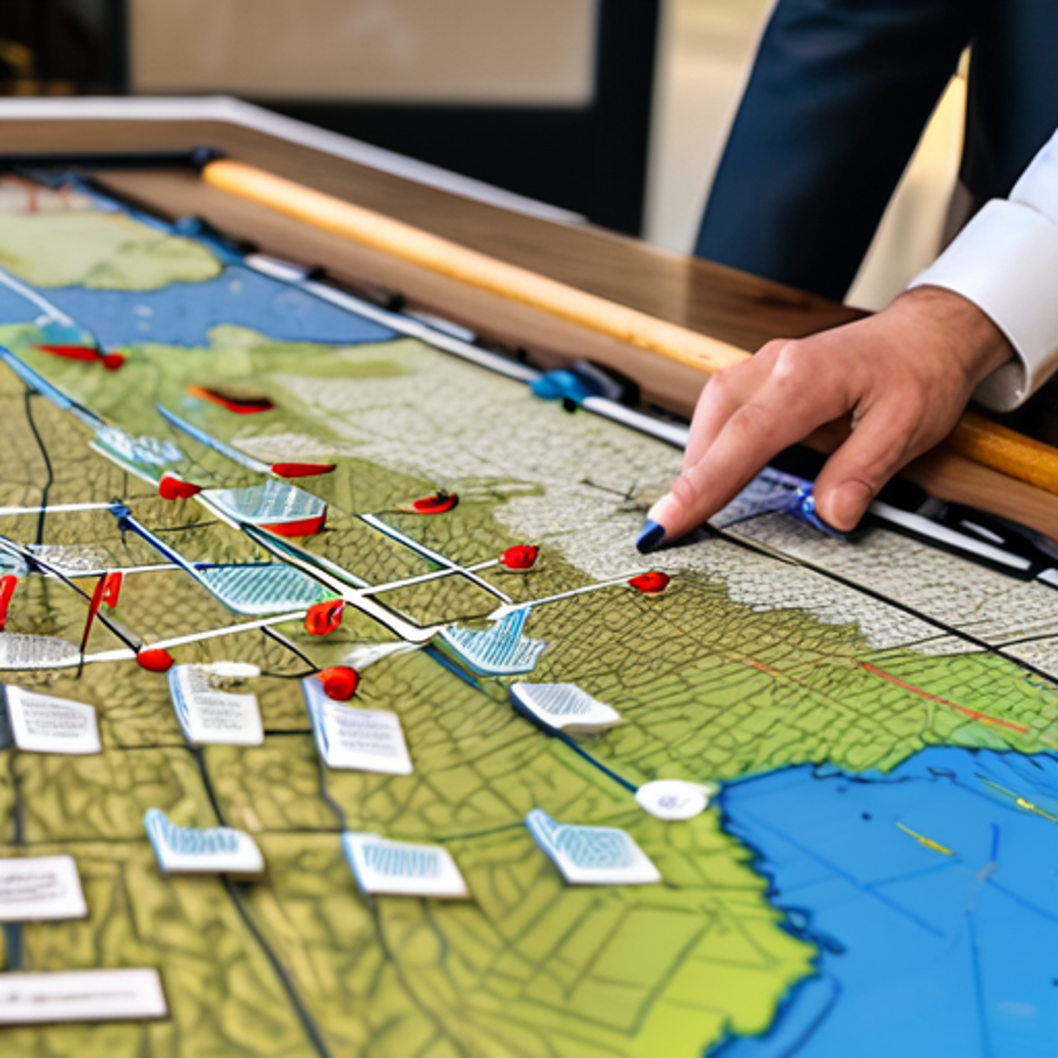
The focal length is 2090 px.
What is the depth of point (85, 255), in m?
1.427
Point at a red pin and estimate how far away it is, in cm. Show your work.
Location: (302, 470)
Edge pixels: (271, 470), (335, 468)
Size in the image = √((335 - 271)² + (470 - 468)²) = 64 px
Real size ≈ 3.3 cm
Distance from the camera = focal length · real size / size in the image = 2090 · 3.3 / 64 = 107.8 cm
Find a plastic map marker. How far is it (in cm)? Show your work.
Location: (592, 852)
Edge pixels: (525, 825), (660, 879)
Size in the image = √((660 - 525)² + (879 - 825)²) = 145 px
Real size ≈ 5.5 cm
Distance from the camera = focal length · real size / size in the image = 2090 · 5.5 / 145 = 79.3 cm
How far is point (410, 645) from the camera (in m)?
0.915
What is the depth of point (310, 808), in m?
0.801
